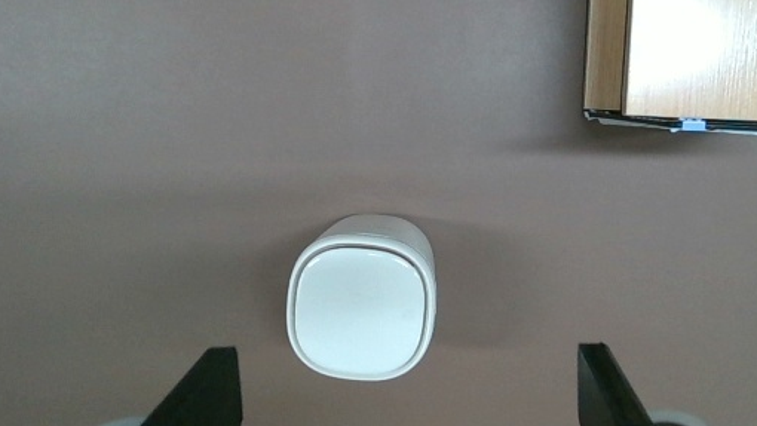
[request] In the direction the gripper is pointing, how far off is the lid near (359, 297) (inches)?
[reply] 13.5 in forward.
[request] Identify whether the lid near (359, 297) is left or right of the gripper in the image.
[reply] Easy: left.
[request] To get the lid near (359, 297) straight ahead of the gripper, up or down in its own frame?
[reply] It's down.
